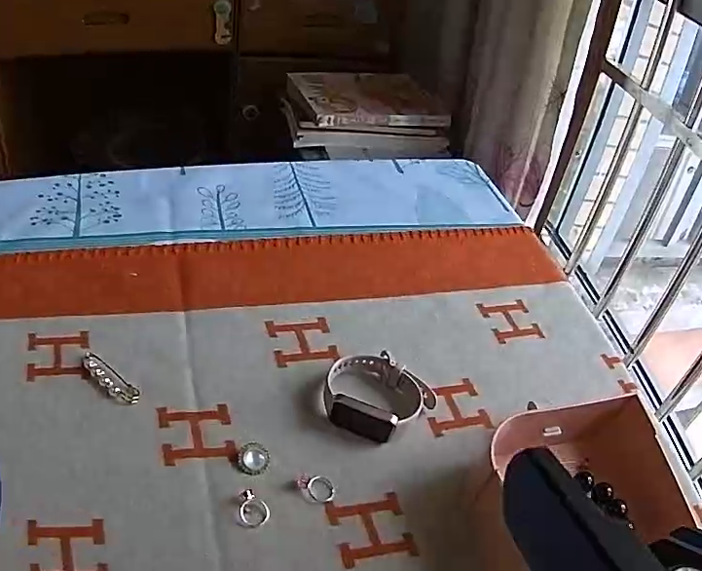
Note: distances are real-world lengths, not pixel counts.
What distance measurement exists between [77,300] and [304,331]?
0.174 metres

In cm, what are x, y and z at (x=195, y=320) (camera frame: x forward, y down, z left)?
(42.9, 2.6, 11.4)

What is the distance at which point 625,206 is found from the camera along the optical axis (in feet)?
3.341

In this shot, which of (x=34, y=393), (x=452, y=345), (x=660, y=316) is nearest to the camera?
(x=34, y=393)

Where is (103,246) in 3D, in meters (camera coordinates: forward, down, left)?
(0.470, -0.033, 0.206)

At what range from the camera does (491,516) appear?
0.325 meters

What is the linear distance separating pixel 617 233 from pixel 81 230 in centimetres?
94.4

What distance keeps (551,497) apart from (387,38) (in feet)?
3.923

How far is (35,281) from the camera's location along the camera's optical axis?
1.398 feet

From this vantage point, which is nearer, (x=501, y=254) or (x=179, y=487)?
(x=179, y=487)

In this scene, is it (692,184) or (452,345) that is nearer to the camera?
(452,345)

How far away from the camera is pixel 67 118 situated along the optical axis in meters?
1.357

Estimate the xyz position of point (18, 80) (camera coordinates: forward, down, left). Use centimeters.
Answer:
(110.4, -45.5, 71.0)

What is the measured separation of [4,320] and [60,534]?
18.3 cm

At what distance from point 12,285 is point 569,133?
0.989 m

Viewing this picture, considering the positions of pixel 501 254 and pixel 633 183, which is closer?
pixel 501 254

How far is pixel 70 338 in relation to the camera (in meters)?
0.393

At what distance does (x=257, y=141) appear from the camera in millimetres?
1247

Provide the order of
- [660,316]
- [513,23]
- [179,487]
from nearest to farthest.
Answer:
[179,487]
[513,23]
[660,316]

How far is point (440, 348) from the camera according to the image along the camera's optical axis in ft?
1.478

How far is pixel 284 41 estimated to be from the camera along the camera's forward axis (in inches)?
43.72

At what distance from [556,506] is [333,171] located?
541 millimetres

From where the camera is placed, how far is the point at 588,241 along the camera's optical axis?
1.077 meters
